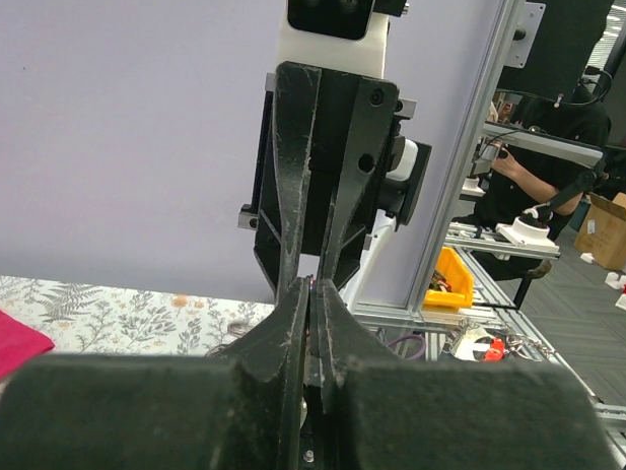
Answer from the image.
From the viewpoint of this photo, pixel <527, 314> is 265 centimeters away.
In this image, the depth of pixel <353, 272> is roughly 22 centimeters.
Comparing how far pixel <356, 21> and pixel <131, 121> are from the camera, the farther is pixel <131, 121>.
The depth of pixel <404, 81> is 70 centimeters.
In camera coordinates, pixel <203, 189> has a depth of 76 centimeters.
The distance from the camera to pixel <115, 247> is 80 centimeters.
